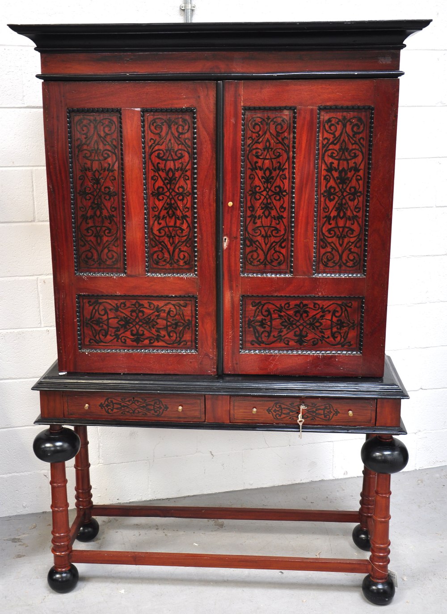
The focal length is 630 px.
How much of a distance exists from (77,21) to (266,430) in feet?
6.53

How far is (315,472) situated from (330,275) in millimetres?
1575

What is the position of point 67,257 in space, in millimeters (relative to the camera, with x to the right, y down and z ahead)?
(-583, -186, 2342)

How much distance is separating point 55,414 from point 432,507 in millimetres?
1987

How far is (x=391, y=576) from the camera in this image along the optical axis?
264 cm

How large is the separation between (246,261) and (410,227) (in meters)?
1.28

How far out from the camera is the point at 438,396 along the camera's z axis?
3.49m

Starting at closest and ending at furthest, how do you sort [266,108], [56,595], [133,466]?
[266,108] < [56,595] < [133,466]

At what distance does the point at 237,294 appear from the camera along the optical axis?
2340 millimetres

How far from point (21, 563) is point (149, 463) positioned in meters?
0.80

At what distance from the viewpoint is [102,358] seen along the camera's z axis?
2.42 m

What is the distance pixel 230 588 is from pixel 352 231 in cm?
157

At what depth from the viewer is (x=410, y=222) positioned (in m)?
3.21

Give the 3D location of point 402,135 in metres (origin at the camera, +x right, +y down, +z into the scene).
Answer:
(0.89, -0.86, 3.12)

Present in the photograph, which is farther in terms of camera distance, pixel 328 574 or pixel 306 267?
pixel 328 574

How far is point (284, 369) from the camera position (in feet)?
7.84

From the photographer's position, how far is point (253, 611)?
2.49 meters

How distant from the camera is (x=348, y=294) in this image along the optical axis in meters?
2.32

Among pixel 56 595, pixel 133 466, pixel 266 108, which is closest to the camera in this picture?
pixel 266 108

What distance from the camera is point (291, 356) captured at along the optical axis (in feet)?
7.80

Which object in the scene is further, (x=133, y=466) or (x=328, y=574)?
(x=133, y=466)

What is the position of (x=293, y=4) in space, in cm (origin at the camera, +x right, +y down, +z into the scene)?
(33, -143, 295)

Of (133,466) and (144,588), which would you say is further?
(133,466)
